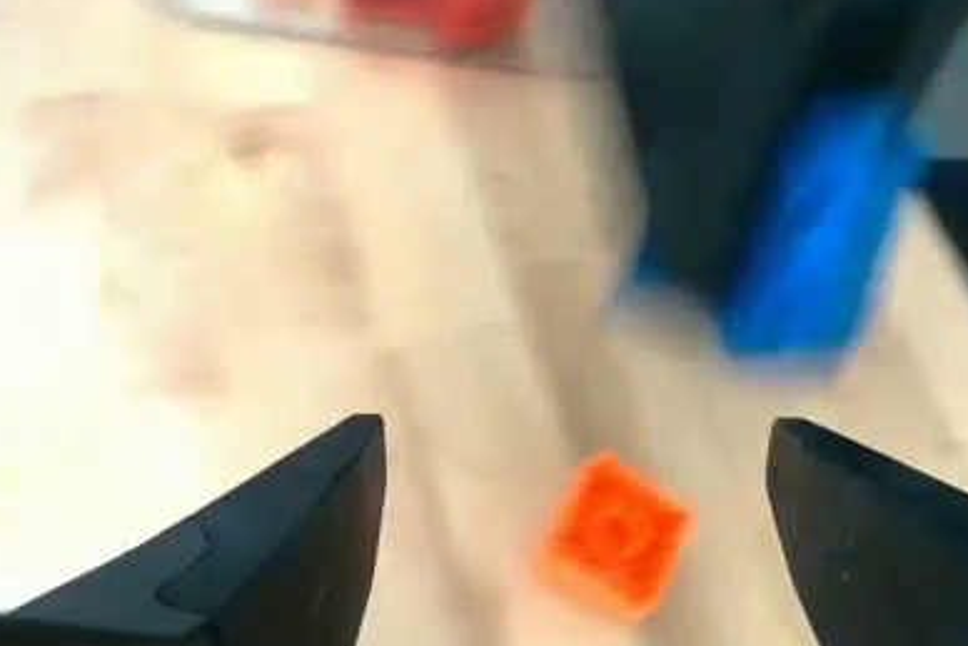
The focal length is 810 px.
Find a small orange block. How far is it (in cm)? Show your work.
Location: (622, 530)
Endpoints: (556, 509), (677, 569)
Size in the image = √((677 - 556)² + (569 - 509)²) = 135 px
True size ≈ 3.5 cm
Distance = focal length × true size / size in the image = 810 × 3.5 / 135 = 21.0 cm
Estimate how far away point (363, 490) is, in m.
0.09
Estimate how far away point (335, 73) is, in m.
0.29
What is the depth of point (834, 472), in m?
0.09
